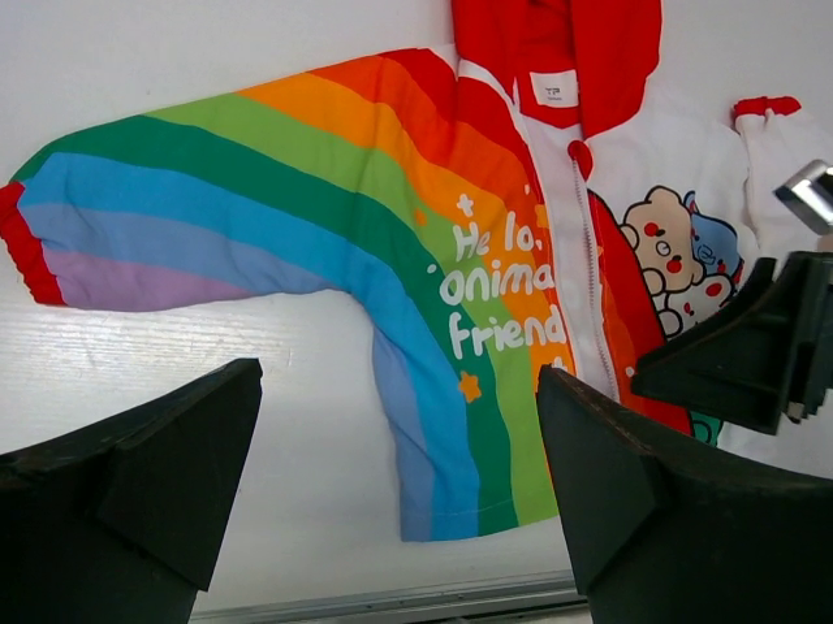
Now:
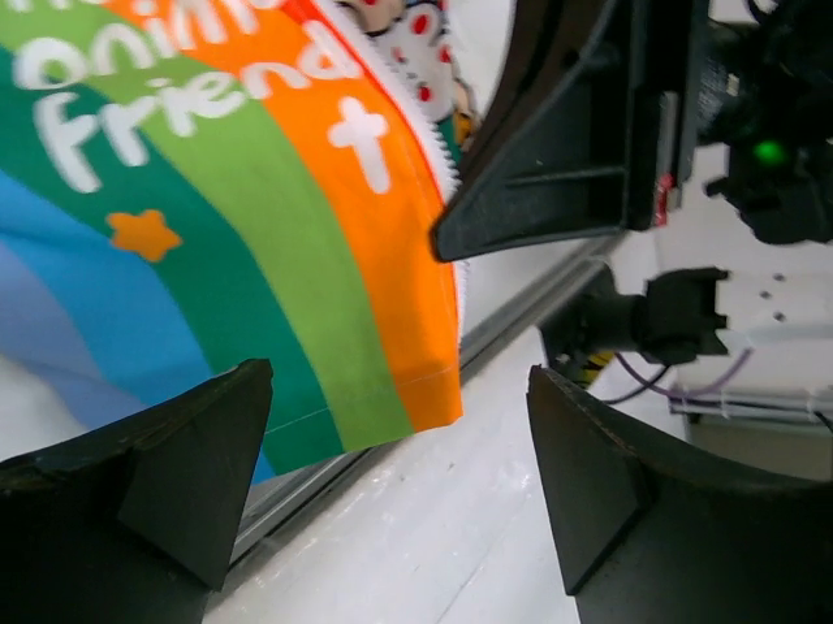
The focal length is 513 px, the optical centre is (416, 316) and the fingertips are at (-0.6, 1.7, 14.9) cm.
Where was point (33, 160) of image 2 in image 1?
[445, 340]
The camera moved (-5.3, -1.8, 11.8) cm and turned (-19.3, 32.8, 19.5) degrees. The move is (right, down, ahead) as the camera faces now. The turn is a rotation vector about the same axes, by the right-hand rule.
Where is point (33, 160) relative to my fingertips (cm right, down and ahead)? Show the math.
Match in image 1: (445, 340)
Lens distortion: too large to triangulate
Estimated depth ≈ 17.1 cm
Right of the camera ≈ -13.0 cm
Down from the camera ≈ -5.3 cm
Offset = (right, down, depth) - fingertips = (-13.0, -5.3, 17.1) - (-0.6, 1.7, 14.9) = (-12.4, -7.0, 2.2) cm
Between the fingers? no
